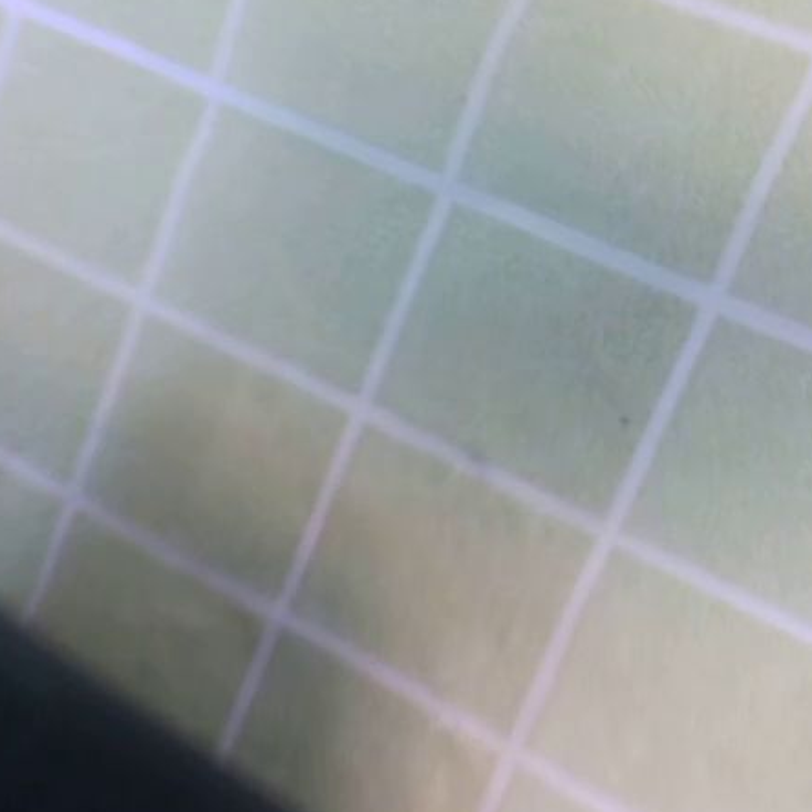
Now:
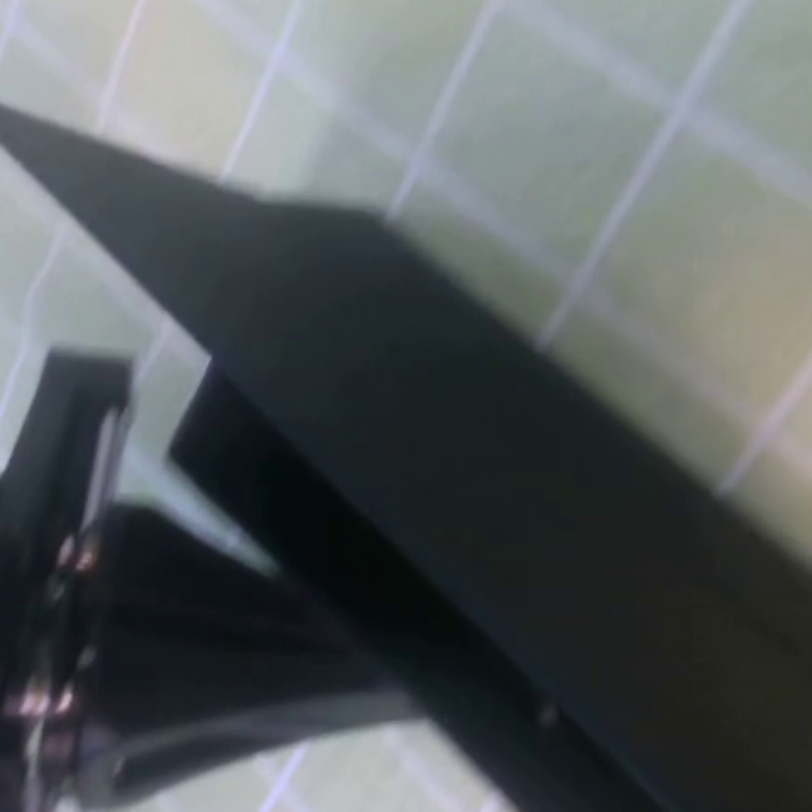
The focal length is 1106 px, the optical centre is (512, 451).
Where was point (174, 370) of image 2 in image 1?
out of view
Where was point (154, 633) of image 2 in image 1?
out of view
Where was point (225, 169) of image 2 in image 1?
out of view
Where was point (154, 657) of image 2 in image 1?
out of view
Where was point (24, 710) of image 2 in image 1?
out of view
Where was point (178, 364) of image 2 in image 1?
out of view
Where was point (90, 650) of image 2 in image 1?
out of view
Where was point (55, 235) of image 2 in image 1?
out of view
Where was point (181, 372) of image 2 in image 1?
out of view
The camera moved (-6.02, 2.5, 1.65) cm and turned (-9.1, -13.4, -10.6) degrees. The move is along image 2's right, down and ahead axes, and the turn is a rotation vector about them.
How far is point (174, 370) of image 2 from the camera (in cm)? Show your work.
In image 1: out of view, so can't triangulate
Estimated depth: about 30.8 cm
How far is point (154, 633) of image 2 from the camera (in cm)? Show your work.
In image 1: out of view, so can't triangulate
Estimated depth: about 20.7 cm
